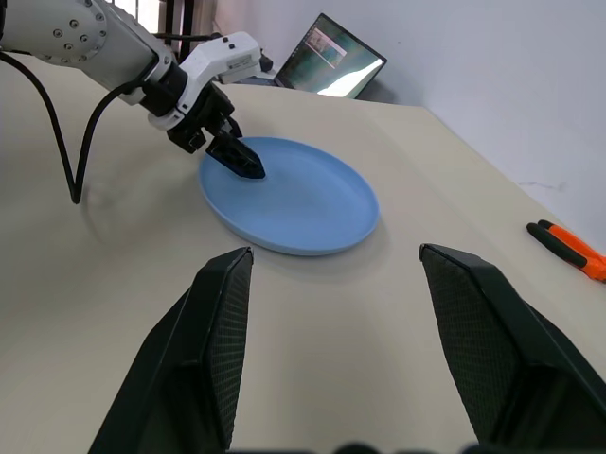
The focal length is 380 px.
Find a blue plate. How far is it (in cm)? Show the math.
Pixel: (312, 207)
Endpoints: (199, 171), (376, 222)
Span in pixels = sqrt((376 - 199)^2 + (222 - 171)^2) = 184 px
True span ≈ 18.0 cm
Depth = focal length * true span / span in pixels = 380 * 18.0 / 184 = 37.2 cm
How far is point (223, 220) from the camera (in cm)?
32.1
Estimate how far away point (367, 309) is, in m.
0.308
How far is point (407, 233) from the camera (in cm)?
41.0
